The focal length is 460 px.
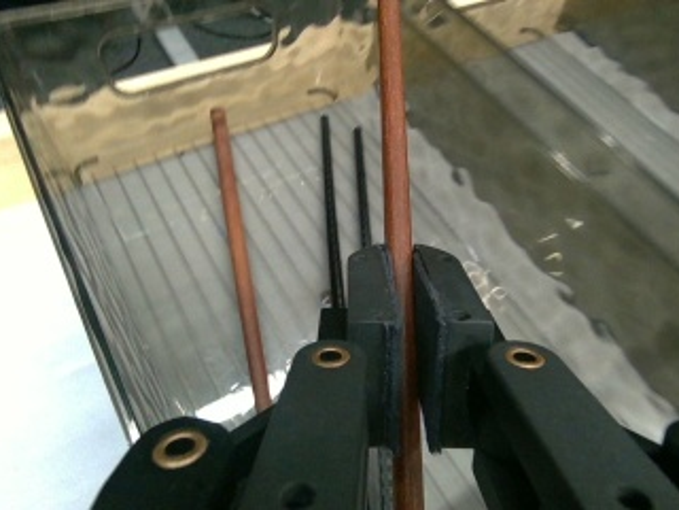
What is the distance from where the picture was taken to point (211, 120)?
24.9cm

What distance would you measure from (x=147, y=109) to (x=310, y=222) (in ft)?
0.32

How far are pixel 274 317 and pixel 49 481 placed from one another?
96mm

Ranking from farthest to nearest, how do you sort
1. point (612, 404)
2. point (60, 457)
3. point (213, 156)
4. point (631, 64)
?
point (631, 64)
point (213, 156)
point (612, 404)
point (60, 457)

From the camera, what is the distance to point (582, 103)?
0.974ft

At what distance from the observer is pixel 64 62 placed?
19.5 centimetres

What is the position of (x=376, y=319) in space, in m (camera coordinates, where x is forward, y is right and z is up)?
(0.079, 0.006, -0.011)

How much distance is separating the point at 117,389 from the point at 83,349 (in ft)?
0.31

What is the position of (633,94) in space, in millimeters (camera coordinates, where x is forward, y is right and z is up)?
(299, 197, 108)

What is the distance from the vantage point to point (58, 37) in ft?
0.61

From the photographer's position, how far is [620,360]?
0.19 metres

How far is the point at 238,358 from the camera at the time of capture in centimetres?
18.8

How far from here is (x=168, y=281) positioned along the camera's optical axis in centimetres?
20.4

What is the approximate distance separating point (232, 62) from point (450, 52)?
111 mm

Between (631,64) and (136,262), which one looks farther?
(631,64)

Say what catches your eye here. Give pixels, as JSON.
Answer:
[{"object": "brown chopstick", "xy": [395, 160]}]

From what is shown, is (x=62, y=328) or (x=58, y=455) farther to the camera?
(x=62, y=328)

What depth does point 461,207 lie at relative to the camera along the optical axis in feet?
0.72
